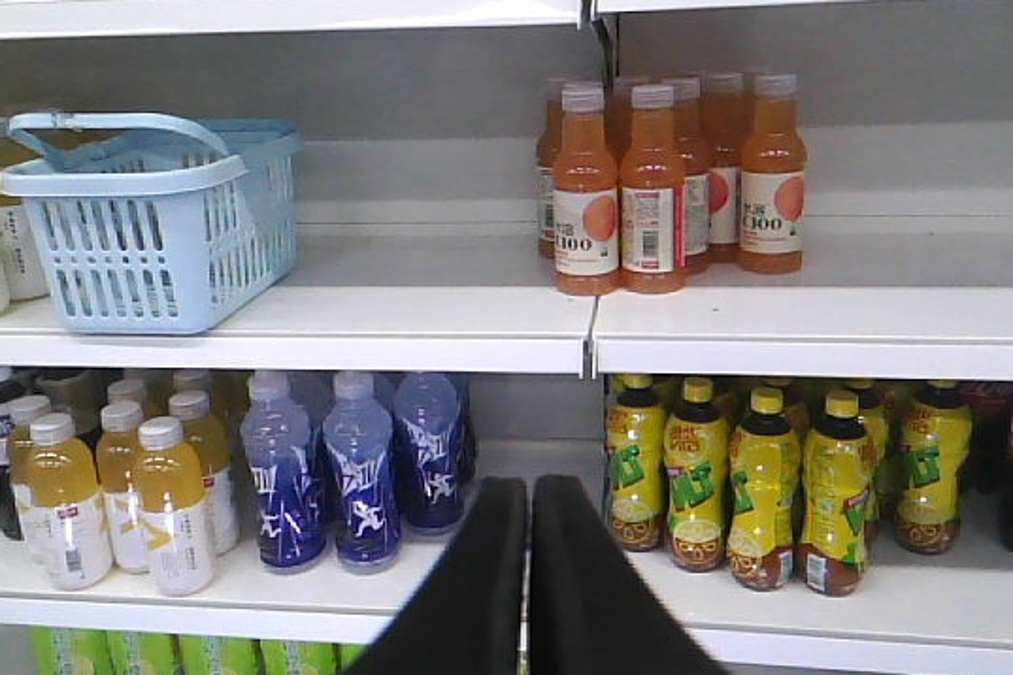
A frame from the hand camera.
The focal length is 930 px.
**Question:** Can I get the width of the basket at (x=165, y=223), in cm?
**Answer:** approximately 25.9cm

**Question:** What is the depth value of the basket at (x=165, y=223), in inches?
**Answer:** approximately 31.6in

